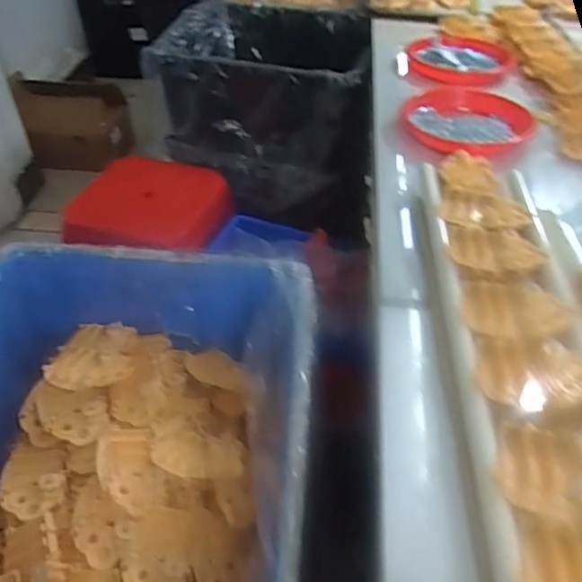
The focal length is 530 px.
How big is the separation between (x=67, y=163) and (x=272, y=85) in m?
1.630

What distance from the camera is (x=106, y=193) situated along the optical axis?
1.457 meters

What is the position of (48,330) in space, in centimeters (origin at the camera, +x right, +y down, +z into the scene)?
(-34.9, 5.6, 76.0)

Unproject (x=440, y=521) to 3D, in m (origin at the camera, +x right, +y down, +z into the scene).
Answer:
(0.103, 0.159, 0.363)

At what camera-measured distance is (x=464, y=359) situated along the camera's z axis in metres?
0.449

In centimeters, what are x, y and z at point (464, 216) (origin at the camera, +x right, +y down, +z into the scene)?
(19.6, -8.5, 59.4)

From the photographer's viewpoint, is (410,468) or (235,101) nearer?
(410,468)

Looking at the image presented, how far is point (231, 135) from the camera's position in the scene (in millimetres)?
1325

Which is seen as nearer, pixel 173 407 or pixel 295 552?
pixel 295 552

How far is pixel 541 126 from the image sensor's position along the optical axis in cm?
83.4

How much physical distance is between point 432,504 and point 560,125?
0.688 meters

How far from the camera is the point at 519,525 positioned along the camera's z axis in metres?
0.351

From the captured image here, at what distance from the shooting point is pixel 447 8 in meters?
1.244

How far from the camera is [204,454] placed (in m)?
0.618

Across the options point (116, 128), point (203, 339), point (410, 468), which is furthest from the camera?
point (116, 128)

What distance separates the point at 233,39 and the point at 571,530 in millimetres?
1450

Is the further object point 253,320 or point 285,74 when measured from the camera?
point 285,74

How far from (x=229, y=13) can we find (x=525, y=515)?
1.518 metres

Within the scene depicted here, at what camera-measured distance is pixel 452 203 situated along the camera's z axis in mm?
614

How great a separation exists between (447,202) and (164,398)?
0.428 metres

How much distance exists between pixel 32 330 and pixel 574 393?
679mm

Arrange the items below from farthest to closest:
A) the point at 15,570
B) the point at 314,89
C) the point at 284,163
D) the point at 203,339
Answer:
the point at 284,163 > the point at 314,89 > the point at 203,339 > the point at 15,570

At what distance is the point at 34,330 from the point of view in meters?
0.751
